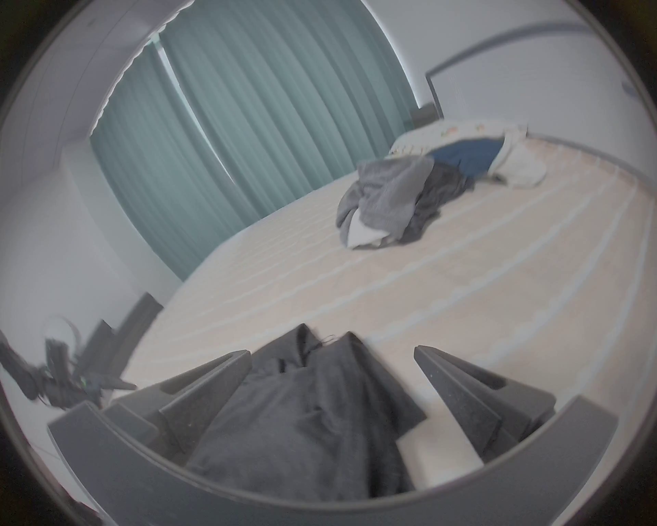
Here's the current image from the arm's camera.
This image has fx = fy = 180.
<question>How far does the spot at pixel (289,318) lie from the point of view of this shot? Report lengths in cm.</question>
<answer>Approximately 28.2 centimeters</answer>
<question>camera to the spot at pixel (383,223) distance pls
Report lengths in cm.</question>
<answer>Approximately 27.1 centimeters</answer>
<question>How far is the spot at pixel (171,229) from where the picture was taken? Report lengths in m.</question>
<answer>Approximately 1.625 meters</answer>
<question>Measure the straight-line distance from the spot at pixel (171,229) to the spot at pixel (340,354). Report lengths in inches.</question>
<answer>Approximately 94.3 inches</answer>
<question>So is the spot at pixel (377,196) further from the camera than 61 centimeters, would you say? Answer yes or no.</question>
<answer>No</answer>
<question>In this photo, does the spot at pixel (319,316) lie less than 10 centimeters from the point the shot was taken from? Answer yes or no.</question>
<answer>No</answer>
